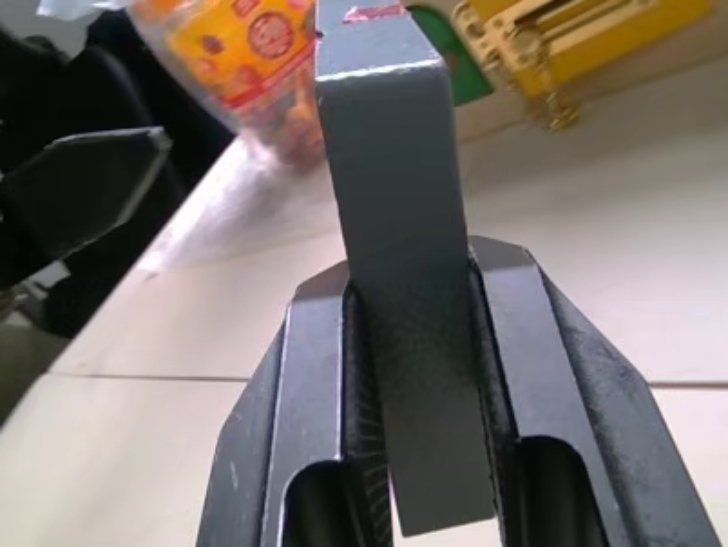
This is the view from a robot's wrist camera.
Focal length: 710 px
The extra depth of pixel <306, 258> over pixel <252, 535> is 15.9 inches.
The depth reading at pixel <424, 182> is 3.2 inches.
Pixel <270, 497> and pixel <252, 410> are 0.4 inches apart.
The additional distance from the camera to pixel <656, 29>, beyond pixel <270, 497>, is 9.2 inches.
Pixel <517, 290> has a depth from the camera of 3.1 inches.
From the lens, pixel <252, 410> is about 2.8 inches away.
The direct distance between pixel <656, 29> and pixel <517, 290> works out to 10.4 inches.
